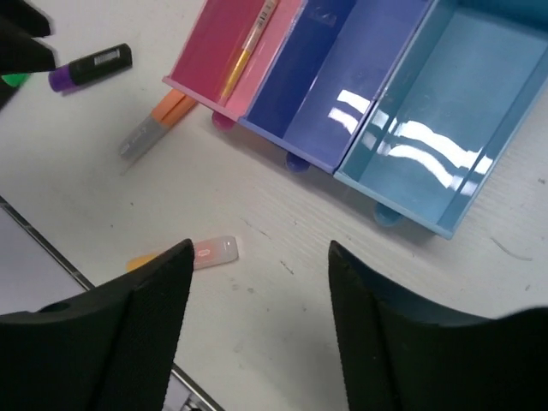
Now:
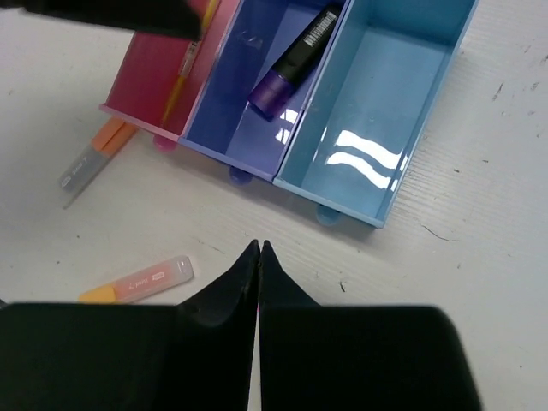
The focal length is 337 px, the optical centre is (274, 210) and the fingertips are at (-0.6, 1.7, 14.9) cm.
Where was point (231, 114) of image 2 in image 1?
[294, 95]
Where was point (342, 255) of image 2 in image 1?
[395, 257]
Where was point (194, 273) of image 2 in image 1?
[239, 255]
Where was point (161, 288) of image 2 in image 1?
[205, 264]
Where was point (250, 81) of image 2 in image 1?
[318, 61]
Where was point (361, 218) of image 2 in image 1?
[426, 225]
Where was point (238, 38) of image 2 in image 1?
[311, 13]
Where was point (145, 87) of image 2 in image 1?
[208, 61]
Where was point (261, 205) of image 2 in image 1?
[314, 193]
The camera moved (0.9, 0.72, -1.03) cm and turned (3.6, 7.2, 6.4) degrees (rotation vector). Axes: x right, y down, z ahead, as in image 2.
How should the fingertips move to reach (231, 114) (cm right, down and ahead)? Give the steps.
Same point in image 1: (294, 95)
Lens distortion: small
Corrected for the turn = (294, 95) rotated by (-3.6, -7.2, -6.4) degrees = (240, 119)
Disparity in x = 240 − 231 = 9 px, too small to triangulate
Depth by eye ≈ 28.4 cm
Right of the camera = (x − centre x) × depth / focal length = (231 − 274) × 28.4 / 337 = -3.6 cm
Down from the camera = (y − centre y) × depth / focal length = (114 − 210) × 28.4 / 337 = -8.1 cm
From the fingertips = (right, down, depth) − fingertips = (-3.6, -8.1, 28.4) − (-0.6, 1.7, 14.9) = (-3.0, -9.8, 13.5) cm
Between the fingers? no
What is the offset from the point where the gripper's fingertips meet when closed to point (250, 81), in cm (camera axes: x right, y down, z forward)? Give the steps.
Same point in image 1: (318, 61)
Lens distortion: small
Corrected for the turn = (318, 61) rotated by (-3.6, -7.2, -6.4) degrees = (260, 85)
Disparity in x = 260 − 250 = 10 px
Pixels from centre = 260 − 274 = -14 px
Depth = (focal length × move right − pixels from centre × move ahead) / disparity = (337 × 0.9 − (-14) × (-1.03)) / 10 = (303.3 − 14.42) / 10 = 288.88 / 10 = 28.9 cm
Right of the camera = (x − centre x) × depth / focal length = (250 − 274) × 28.9 / 337 = -2.1 cm
Down from the camera = (y − centre y) × depth / focal length = (81 − 210) × 28.9 / 337 = -11.1 cm
From the fingertips = (right, down, depth) − fingertips = (-2.1, -11.1, 28.9) − (-0.6, 1.7, 14.9) = (-1.5, -12.8, 14.0) cm
Between the fingers? no
